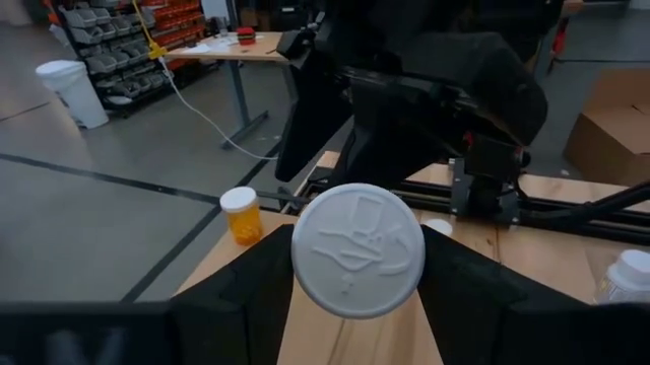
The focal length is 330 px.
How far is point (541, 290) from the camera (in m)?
0.06
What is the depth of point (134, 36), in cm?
376.1
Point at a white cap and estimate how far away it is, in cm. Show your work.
Pixel: (357, 265)
Edge pixels: (358, 184), (358, 318)
Span in the image = 318 - 184 = 134 px
Real span ≈ 3.6 cm
Distance = focal length * real span / span in the image = 330 * 3.6 / 134 = 8.9 cm
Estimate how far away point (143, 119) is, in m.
3.41
